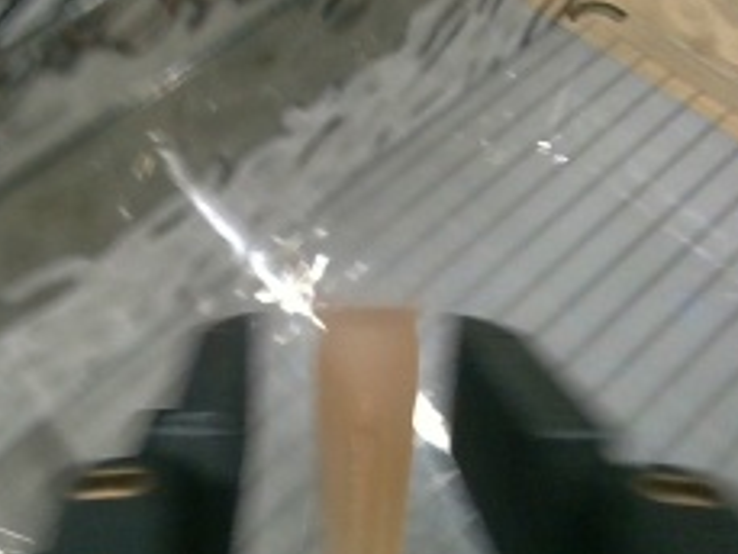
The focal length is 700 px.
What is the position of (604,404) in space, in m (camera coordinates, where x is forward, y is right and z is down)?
(0.179, 0.057, 0.032)

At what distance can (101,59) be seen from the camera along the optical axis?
0.480ft

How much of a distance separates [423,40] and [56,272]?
0.359 feet

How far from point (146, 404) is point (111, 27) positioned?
9.0 cm

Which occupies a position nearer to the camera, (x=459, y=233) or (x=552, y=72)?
(x=459, y=233)

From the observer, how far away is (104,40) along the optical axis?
0.14 metres

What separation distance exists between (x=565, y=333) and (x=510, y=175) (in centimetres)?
5.1

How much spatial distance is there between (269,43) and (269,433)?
3.60 inches

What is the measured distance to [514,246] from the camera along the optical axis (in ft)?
0.66

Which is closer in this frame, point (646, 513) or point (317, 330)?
point (646, 513)

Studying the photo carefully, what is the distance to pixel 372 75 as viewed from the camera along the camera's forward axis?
0.18 m

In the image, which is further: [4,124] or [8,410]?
[8,410]

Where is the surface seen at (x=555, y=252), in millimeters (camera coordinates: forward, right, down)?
(199, 50, -6)

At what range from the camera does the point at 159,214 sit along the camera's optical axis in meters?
0.15

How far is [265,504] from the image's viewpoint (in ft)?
0.54

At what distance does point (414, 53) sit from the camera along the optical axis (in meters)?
0.19

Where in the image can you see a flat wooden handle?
[369, 465]

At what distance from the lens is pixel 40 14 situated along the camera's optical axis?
237 mm
